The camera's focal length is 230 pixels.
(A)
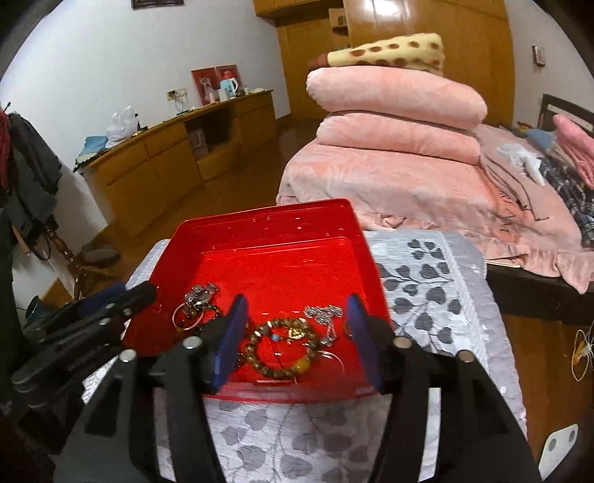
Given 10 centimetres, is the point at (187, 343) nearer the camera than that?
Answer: Yes.
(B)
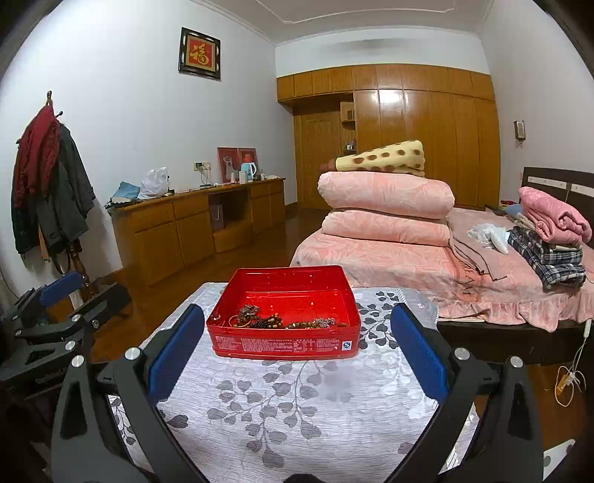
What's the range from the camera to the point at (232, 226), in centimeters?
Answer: Around 221.6 centimetres.
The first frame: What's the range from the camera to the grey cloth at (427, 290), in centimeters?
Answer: Around 24.1 centimetres.
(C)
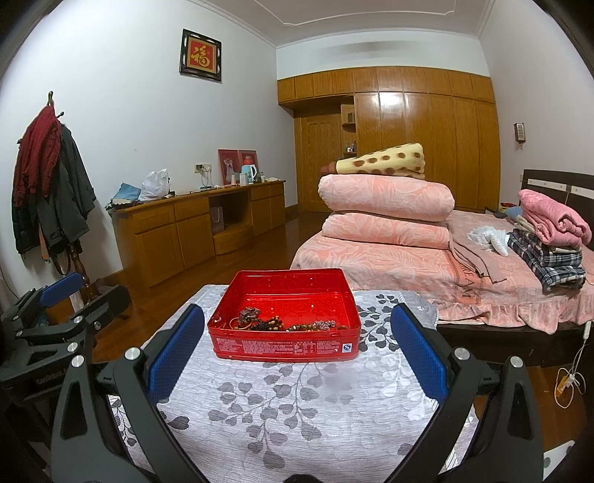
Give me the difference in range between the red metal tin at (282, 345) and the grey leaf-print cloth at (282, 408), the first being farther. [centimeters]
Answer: Around 7.7 centimetres.
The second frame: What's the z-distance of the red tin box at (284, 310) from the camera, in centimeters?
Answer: Around 48.0 centimetres.
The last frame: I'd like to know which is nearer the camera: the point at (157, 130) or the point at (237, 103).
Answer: The point at (157, 130).
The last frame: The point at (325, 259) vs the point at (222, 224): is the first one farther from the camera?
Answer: No.
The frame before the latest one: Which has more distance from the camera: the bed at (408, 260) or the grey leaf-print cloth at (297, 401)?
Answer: The bed.
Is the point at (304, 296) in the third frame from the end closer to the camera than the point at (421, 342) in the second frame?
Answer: No.
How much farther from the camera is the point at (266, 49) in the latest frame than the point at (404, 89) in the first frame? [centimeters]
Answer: 225.6 centimetres.
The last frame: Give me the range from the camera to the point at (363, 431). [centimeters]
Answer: Around 20.4 centimetres.
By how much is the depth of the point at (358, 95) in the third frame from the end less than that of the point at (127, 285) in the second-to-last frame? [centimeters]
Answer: 92.3 centimetres.
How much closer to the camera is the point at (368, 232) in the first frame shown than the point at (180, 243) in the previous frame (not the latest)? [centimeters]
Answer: 132.5 centimetres.
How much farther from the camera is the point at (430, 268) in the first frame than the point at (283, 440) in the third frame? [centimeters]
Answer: 6.3 centimetres.
